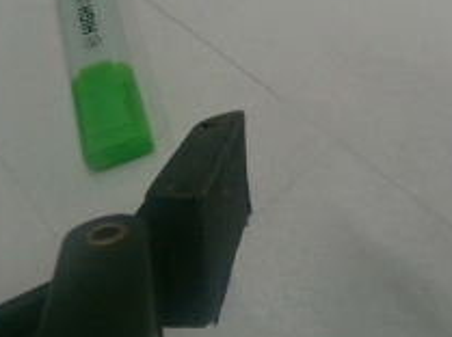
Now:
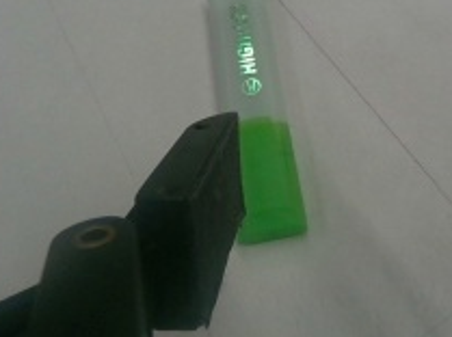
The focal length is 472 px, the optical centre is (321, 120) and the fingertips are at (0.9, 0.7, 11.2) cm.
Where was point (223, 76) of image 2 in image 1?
[70, 43]
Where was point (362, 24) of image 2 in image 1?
out of view
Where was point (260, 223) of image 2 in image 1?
[100, 142]
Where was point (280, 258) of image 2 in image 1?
[129, 176]
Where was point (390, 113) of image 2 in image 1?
[229, 48]
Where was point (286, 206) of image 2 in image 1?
[128, 127]
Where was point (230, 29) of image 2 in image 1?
[73, 4]
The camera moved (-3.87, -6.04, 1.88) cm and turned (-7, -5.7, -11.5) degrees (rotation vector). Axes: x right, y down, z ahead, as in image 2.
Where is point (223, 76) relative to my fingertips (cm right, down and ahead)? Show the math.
In image 1: (70, 43)
Lens distortion: small
Without the rotation = (70, 43) rotated by (7, 5.7, 11.5) degrees = (145, -56)
Disparity in y = -56 - 76 = -132 px
Pixels from centre = -56 - 120 = -176 px
Depth = (focal length * move down - pixels from centre * move ahead) / disparity = (472 * (-6.04) - (-176) * 1.88) / (-132) = (-2850.88 - (-330.88)) / (-132) = -2520 / (-132) = 19.1 cm
Right of the camera = (x - centre x) * depth / focal length = (223 - 321) * 19.1 / 472 = -4.0 cm
Down from the camera = (y - centre y) * depth / focal length = (76 - 120) * 19.1 / 472 = -1.8 cm
Offset = (right, down, depth) - fingertips = (-4.0, -1.8, 19.1) - (0.9, 0.7, 11.2) = (-4.9, -2.5, 7.9) cm
Between the fingers? no
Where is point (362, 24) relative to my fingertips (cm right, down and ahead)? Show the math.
In image 1: out of view, so can't triangulate
Depth ≈ 21.1 cm
Right of the camera = (x - centre x) * depth / focal length = (362 - 321) * 21.1 / 472 = 1.8 cm
Down from the camera = (y - centre y) * depth / focal length = (24 - 120) * 21.1 / 472 = -4.3 cm
Offset = (right, down, depth) - fingertips = (1.8, -4.3, 21.1) - (0.9, 0.7, 11.2) = (0.9, -5.0, 9.9) cm
Between the fingers? no
